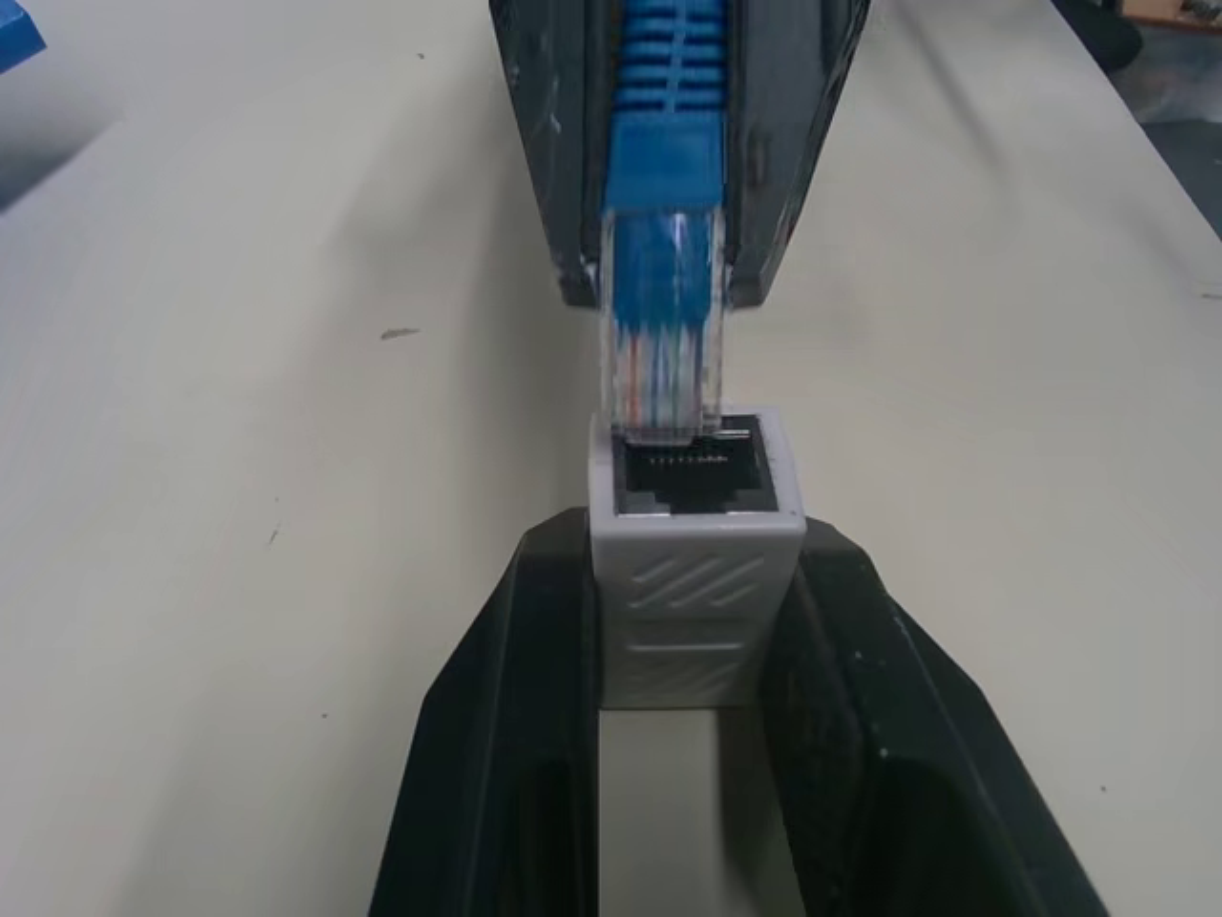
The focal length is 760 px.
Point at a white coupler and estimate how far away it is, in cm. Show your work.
Location: (694, 553)
Edge pixels: (592, 567), (798, 553)
Apparent size = sqrt((798 - 592)^2 + (567 - 553)^2) = 206 px
Actual size: about 2.0 cm
Depth = focal length * actual size / apparent size = 760 * 2.0 / 206 = 7.4 cm
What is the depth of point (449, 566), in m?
0.108
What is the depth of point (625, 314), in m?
0.070
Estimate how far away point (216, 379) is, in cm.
13.3
